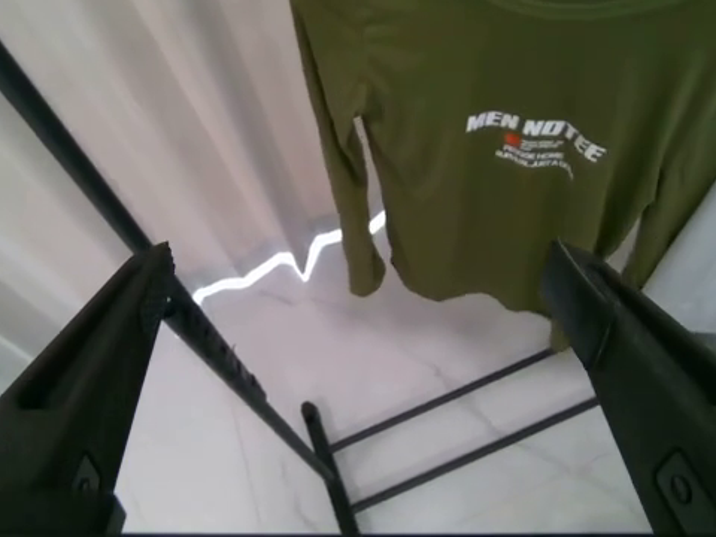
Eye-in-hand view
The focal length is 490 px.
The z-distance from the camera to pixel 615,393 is 12.3 cm.
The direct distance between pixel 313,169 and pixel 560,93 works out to 94.7 cm.
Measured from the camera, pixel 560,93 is 40.8 cm away.
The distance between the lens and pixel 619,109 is 39.5 cm.
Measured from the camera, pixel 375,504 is 99.4 cm away.
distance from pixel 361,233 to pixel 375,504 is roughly 59.9 cm
